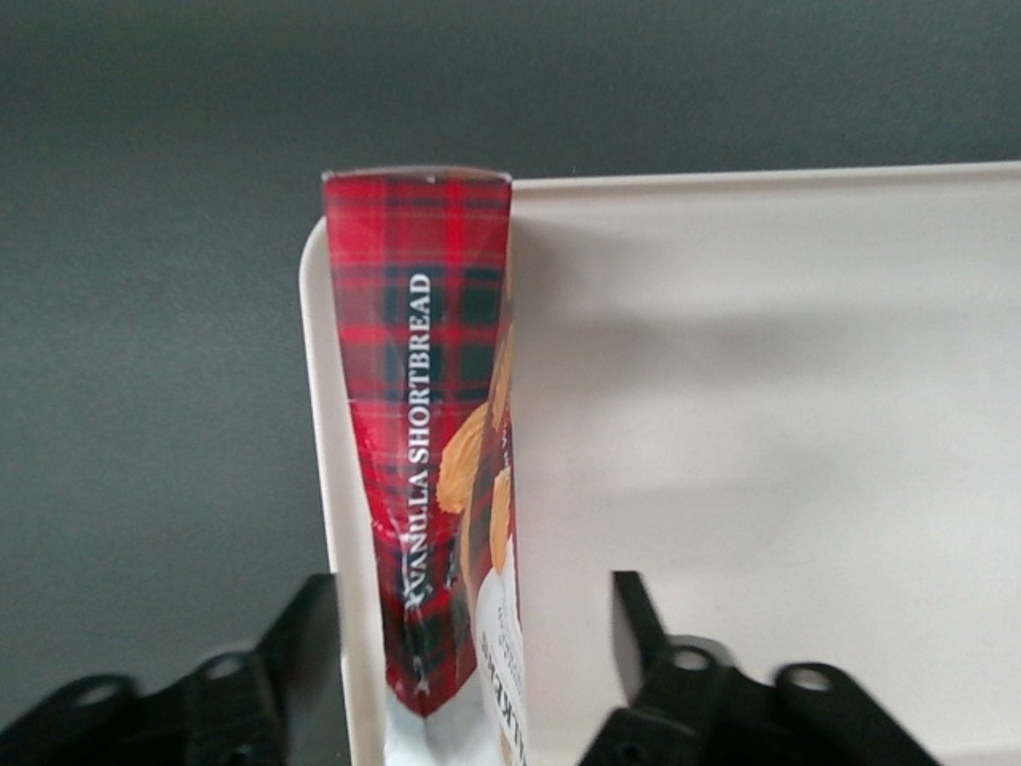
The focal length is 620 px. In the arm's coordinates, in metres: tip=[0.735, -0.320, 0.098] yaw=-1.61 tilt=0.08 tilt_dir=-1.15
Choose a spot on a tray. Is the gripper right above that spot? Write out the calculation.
Tray: pixel (768, 363)
Where the gripper would land: (469, 589)
Error right in the picture ~ 0.120 m
Error up in the picture ~ 0.051 m
Picture right, in the arm's axes = (cos(yaw), sin(yaw)) = (cos(-1.61), sin(-1.61)) = (-0.039, -0.999)
Picture up, in the arm's axes = (-sin(yaw), cos(yaw)) = (0.999, -0.039)
Move = error right * picture right + error up * picture up = 0.120 * (-0.039, -0.999) + 0.051 * (0.999, -0.039) = (0.046, -0.122) m
Goal = tip + move = (0.735, -0.320) + (0.046, -0.122) = (0.781, -0.442) m
Length of the move = sqrt(0.046**2 + (-0.122)**2) = 0.130 m
Lined up (within 0.02 m)? 0.130 >= 0.02, so no
